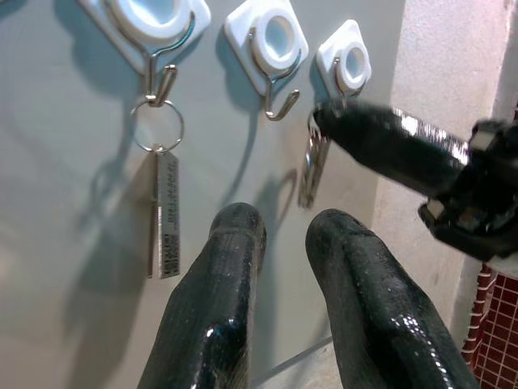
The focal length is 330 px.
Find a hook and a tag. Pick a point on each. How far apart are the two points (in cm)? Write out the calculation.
Hook: at (294, 95), depth: about 15.5 cm
Tag: at (166, 190), depth: about 12.7 cm
Offset across the image: about 6.9 cm
Depth offset = 15.5 - 12.7 = 2.8 cm
Distance = sqrt(offset across the image^2 + depth offset^2) = sqrt(6.9^2 + 2.8^2) = 7.4 cm
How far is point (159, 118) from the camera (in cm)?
13.3
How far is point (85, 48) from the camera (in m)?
0.111
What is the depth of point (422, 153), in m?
0.150
